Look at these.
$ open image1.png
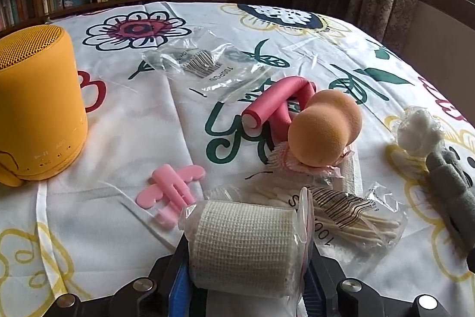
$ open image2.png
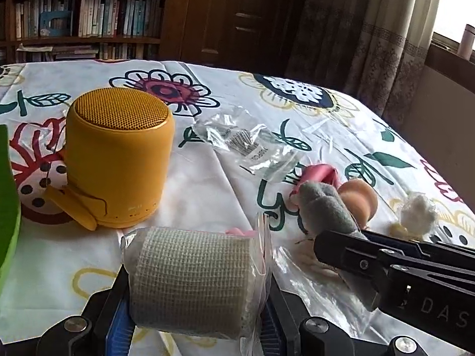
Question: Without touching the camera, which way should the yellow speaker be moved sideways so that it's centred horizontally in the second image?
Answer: Right.

